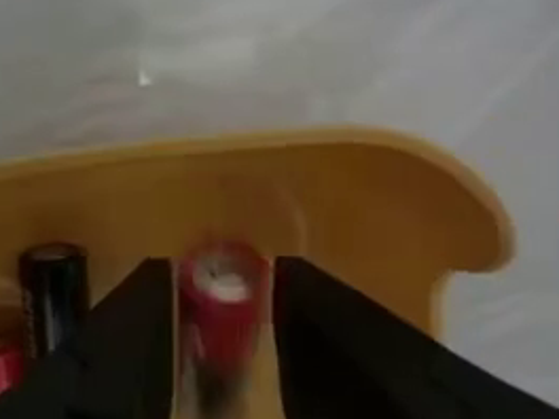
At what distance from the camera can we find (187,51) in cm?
15.2

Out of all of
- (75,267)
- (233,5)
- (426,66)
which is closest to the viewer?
(75,267)

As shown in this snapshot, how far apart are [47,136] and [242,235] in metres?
0.05

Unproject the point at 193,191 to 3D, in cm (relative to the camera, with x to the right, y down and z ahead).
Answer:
(-2.0, -0.4, 15.3)

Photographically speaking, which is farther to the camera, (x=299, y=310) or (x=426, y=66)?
(x=426, y=66)

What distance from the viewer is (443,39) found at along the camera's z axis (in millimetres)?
174

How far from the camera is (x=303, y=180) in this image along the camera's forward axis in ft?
0.52

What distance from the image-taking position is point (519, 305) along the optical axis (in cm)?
20.2

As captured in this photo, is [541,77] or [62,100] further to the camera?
[541,77]

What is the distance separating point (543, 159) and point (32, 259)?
5.28 inches

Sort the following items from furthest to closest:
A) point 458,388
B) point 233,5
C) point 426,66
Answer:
1. point 426,66
2. point 233,5
3. point 458,388

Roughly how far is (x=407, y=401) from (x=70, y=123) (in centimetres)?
10.5

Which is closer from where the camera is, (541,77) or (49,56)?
(49,56)

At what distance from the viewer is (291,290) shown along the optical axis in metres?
0.10

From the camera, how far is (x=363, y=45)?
6.56 inches

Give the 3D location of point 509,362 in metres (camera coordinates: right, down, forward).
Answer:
(0.062, 0.042, 0.206)

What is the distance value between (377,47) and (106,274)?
3.28 inches

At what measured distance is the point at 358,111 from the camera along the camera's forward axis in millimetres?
171

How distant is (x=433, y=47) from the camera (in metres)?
0.17

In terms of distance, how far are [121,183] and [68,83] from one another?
0.03 meters

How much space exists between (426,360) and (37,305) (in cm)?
8.4

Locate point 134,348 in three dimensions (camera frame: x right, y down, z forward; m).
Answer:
(-0.016, 0.015, 0.074)

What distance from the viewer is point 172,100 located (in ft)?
0.50
